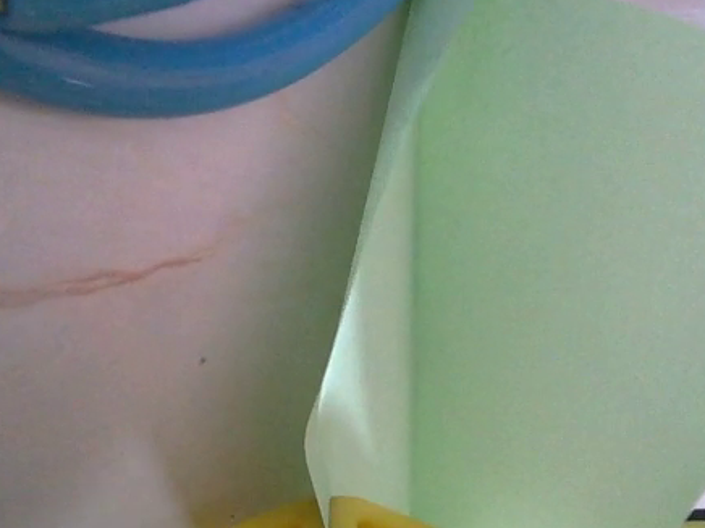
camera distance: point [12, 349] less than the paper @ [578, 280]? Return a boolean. True
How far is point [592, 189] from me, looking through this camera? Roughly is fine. Estimated at 10 centimetres.
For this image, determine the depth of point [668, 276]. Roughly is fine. Approximately 11 centimetres.
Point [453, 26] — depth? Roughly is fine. Approximately 10 centimetres.
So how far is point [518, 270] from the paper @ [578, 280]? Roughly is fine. Roughly 1 centimetre.
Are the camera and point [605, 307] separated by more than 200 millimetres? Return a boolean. False
